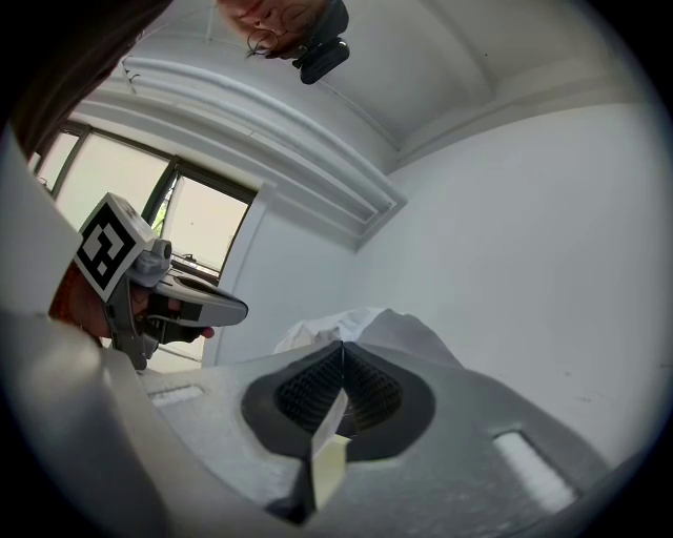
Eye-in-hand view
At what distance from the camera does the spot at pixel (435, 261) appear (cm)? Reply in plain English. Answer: The distance from the camera to the spot at pixel (435, 261) is 87.2cm.
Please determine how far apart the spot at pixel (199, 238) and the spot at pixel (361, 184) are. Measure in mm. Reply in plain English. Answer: As the crow flies, the spot at pixel (199, 238) to the spot at pixel (361, 184) is 1658mm.
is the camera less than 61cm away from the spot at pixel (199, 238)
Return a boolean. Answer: false
